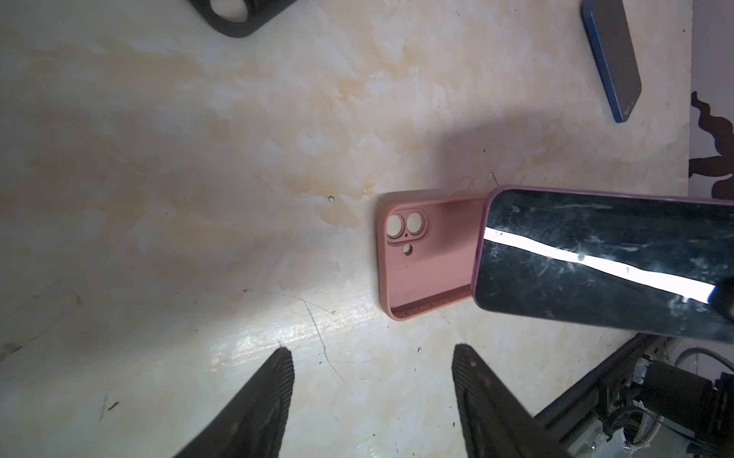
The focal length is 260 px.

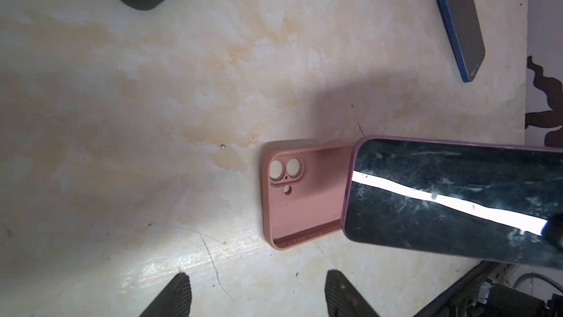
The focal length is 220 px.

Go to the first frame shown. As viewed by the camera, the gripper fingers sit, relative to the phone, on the left.
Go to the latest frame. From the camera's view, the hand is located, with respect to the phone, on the left.
